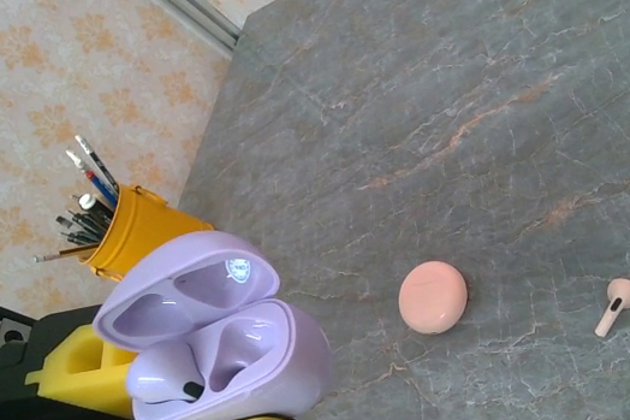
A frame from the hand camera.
Tell me how wide the case lid @ x=200, y=277 is. A rough figure will do.
23 mm

What's the minimum gripper opening that fits around the earbud @ x=162, y=373? A rough figure will do.
16 mm

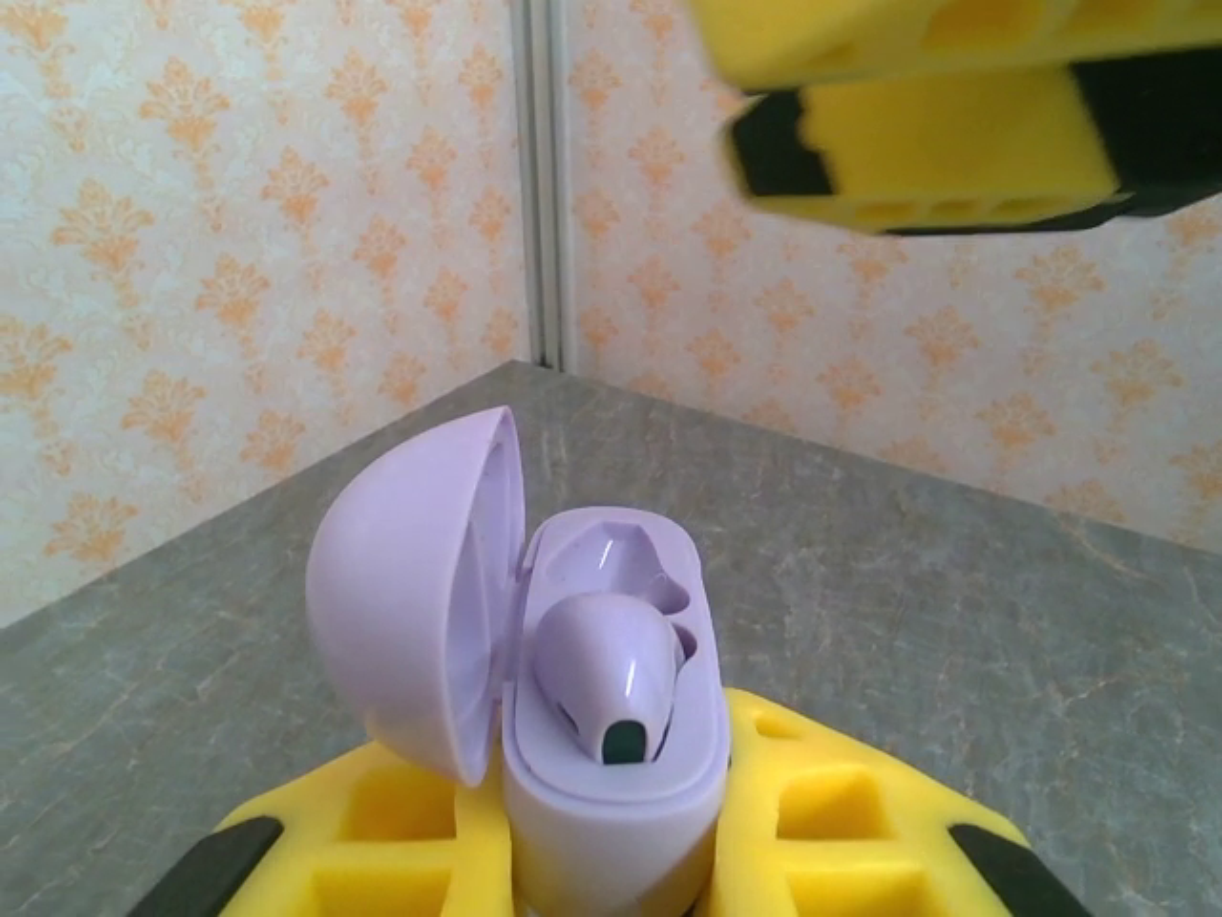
Tell me how wide the lilac earbud @ x=608, y=650 is. A rough figure will do.
13 mm

